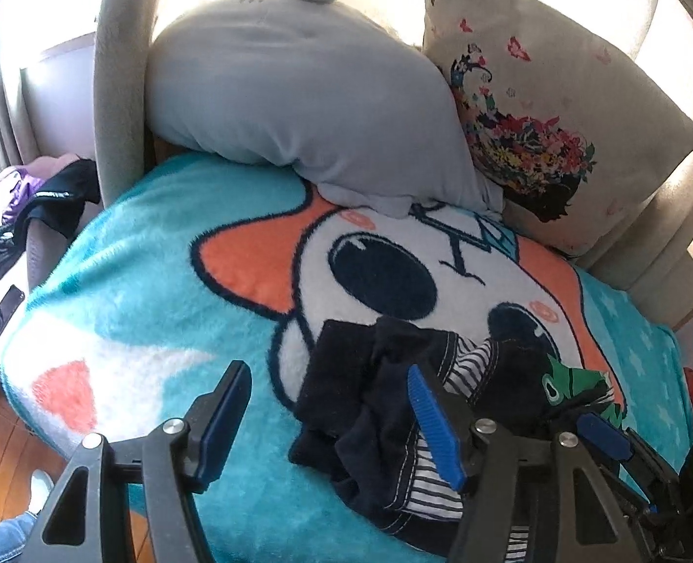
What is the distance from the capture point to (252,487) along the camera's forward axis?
131mm

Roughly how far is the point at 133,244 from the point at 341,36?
0.259 metres

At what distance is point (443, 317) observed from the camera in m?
0.246

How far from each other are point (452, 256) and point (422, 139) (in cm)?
12.4

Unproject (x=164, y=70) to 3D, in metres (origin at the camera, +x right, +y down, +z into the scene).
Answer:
(-0.190, -0.228, 0.217)

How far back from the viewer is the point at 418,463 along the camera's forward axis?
0.128 meters

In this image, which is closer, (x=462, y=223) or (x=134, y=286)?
(x=134, y=286)

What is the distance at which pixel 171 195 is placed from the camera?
242mm

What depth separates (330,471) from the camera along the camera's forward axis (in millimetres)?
137

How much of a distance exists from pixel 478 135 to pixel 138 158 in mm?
388

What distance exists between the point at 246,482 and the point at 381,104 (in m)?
0.306

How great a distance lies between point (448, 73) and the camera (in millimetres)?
254

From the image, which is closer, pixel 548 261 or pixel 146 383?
pixel 146 383

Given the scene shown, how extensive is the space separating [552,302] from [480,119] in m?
0.229

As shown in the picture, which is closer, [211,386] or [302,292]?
[211,386]

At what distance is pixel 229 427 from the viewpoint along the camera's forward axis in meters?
0.085

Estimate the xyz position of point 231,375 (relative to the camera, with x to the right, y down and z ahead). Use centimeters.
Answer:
(-4.3, 3.5, 10.2)

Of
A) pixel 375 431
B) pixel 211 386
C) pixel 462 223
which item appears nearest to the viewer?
pixel 375 431

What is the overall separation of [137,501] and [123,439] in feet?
0.129

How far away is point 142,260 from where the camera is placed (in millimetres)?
191

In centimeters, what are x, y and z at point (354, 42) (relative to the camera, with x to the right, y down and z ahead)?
(1.1, -22.1, 21.3)

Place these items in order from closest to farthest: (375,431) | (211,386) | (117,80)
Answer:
1. (375,431)
2. (211,386)
3. (117,80)

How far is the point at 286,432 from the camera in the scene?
0.158m
